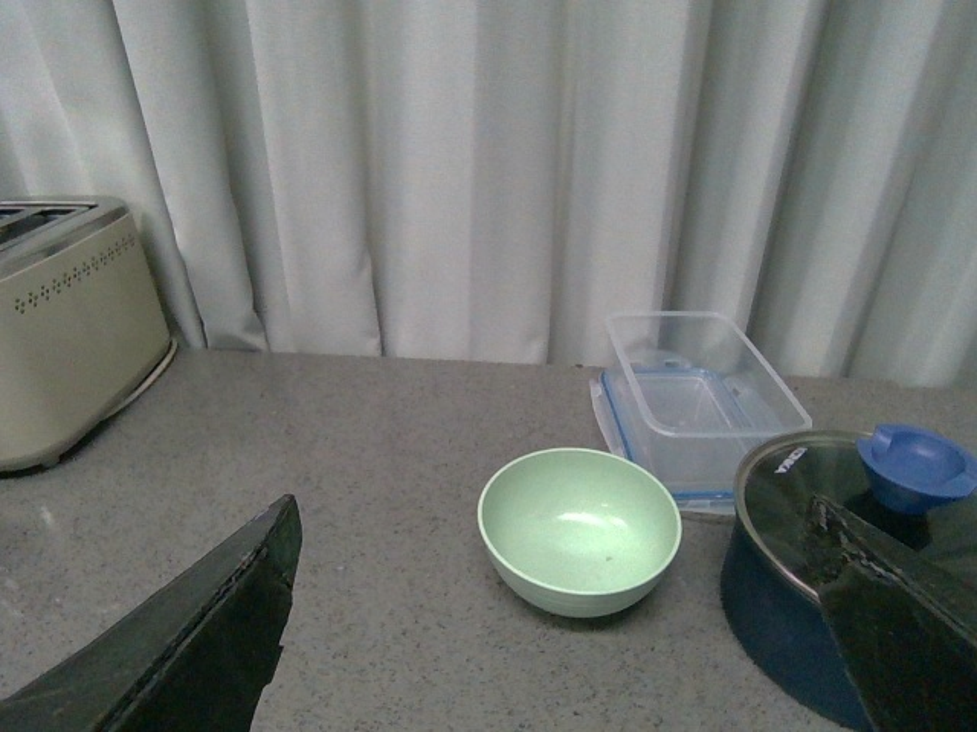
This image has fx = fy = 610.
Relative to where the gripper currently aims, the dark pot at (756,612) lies 15cm to the right and 23cm down.
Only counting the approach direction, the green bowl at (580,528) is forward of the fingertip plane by 26cm.
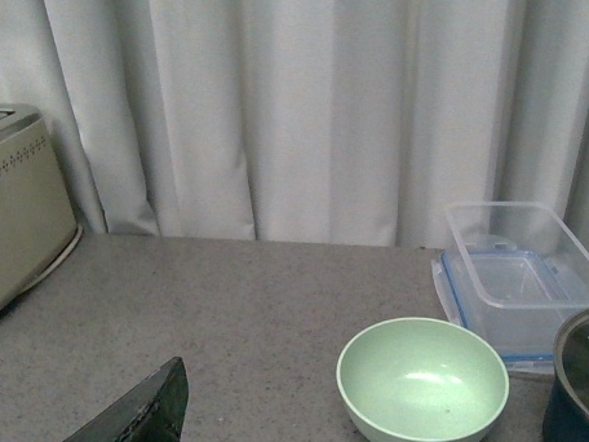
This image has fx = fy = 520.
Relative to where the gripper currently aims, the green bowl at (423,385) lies 6cm to the right and 25cm down.
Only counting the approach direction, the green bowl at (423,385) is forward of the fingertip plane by 26cm.
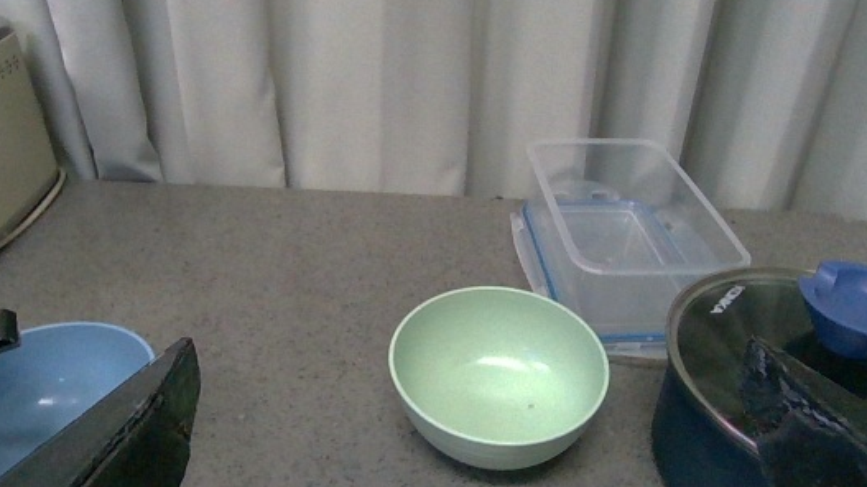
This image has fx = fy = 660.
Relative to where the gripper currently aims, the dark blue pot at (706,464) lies 15cm to the right and 22cm down.
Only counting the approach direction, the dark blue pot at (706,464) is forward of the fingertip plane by 15cm.
